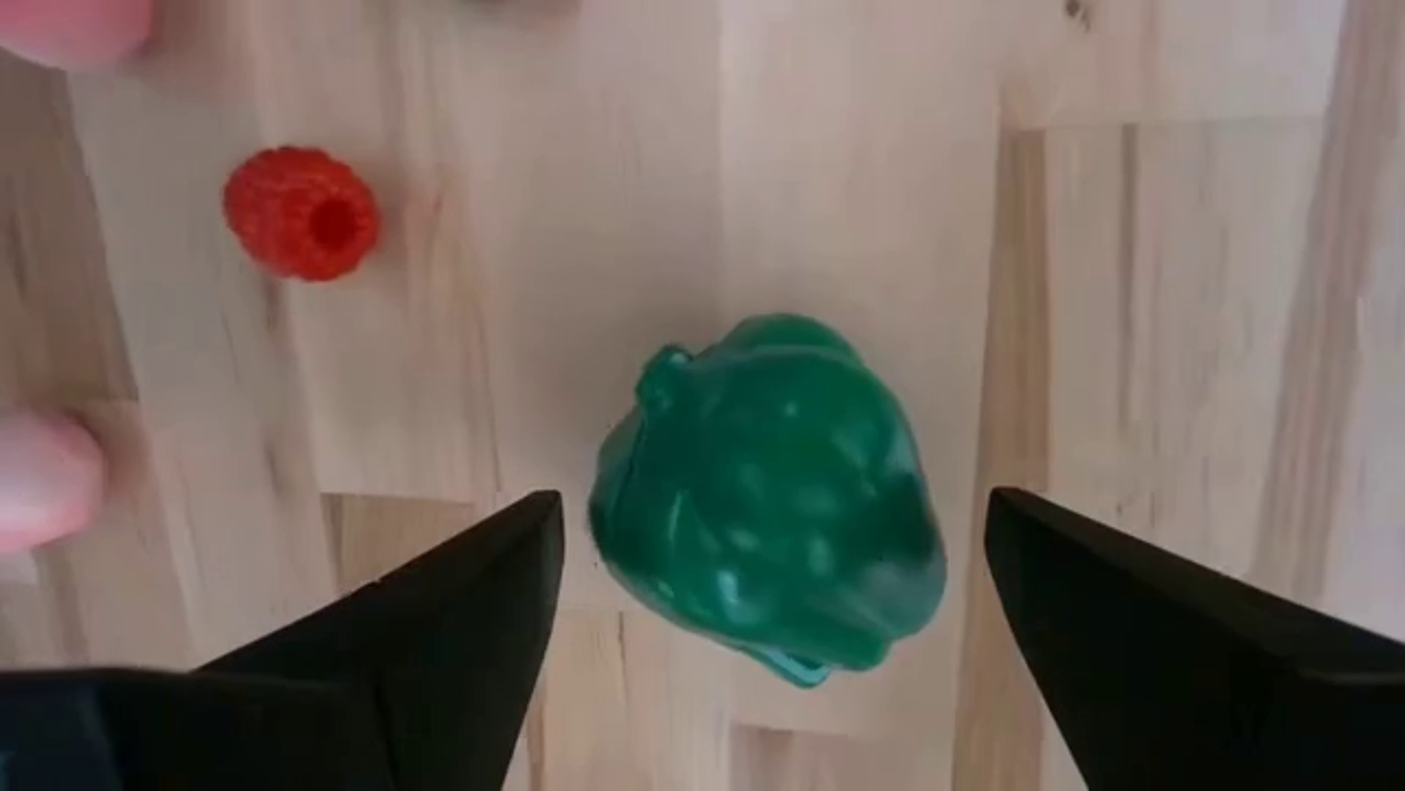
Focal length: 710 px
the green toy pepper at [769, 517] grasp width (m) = 0.045
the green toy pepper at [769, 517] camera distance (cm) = 8.7
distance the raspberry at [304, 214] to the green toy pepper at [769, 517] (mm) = 93
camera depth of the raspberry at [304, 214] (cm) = 11.8
